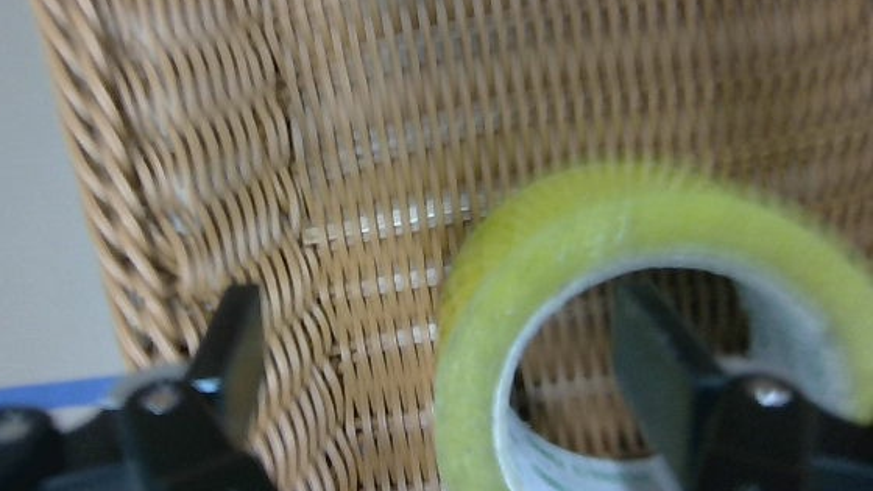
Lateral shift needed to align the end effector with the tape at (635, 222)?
right 0.048 meters
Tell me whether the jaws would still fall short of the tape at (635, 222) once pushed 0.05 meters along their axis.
no
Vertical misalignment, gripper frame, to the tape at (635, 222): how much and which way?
up 0.015 meters
